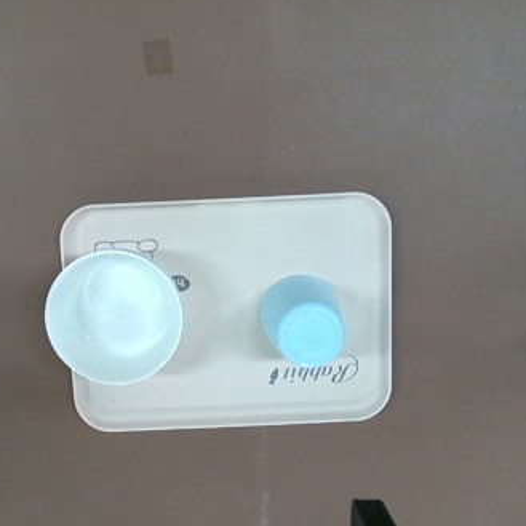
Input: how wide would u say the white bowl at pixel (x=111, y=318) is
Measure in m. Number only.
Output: 0.120
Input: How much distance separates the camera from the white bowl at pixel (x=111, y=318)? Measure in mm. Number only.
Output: 577
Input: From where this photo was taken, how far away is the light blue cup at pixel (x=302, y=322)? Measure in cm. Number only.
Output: 50.3
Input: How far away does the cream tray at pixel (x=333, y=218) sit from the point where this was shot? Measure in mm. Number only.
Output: 573
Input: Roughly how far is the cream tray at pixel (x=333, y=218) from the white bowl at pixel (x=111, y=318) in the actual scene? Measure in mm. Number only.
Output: 226
